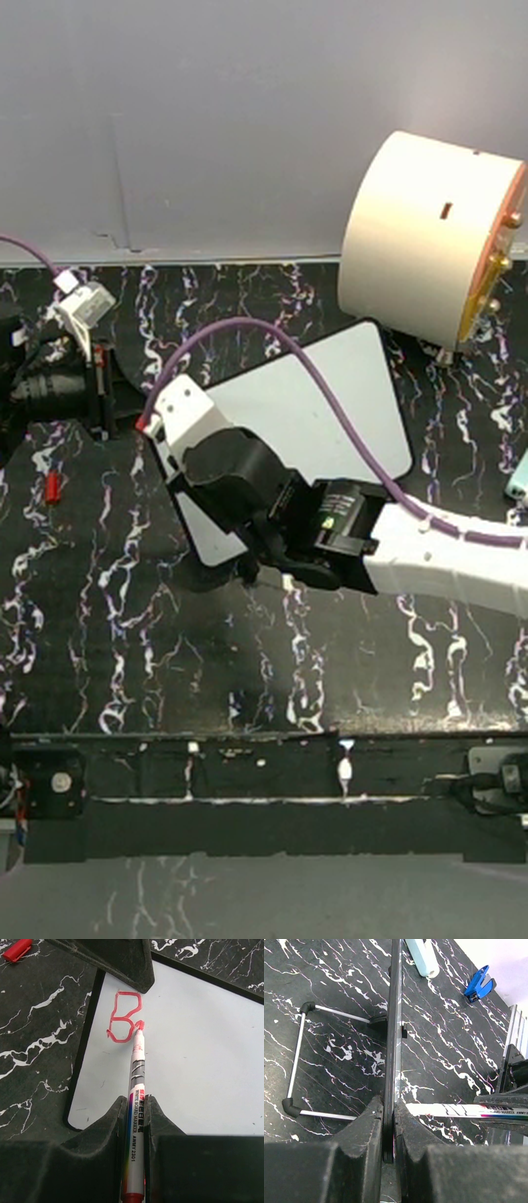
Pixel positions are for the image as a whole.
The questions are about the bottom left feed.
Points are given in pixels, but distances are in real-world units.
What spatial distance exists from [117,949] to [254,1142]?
0.137m

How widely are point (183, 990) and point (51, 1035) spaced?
20.6 centimetres

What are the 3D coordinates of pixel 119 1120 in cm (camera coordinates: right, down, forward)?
(-0.5, 2.1, 10.3)

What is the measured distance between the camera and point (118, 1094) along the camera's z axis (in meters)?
0.239

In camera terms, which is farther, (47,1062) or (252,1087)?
(47,1062)

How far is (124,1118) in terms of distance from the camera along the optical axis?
114 mm

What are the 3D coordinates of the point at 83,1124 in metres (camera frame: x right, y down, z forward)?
(-0.055, 0.060, 0.272)

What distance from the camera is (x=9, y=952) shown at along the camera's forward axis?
312 mm

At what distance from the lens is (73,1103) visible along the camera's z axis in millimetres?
250

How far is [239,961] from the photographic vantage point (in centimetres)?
41.7

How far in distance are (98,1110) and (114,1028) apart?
10.3 cm

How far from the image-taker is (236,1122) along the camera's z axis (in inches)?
10.20

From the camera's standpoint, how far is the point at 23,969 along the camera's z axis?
323 millimetres

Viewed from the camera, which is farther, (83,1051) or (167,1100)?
(167,1100)

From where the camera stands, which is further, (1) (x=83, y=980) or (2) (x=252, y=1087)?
(1) (x=83, y=980)

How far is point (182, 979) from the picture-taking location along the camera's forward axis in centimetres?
16.1

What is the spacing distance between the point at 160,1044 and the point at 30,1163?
0.171 meters
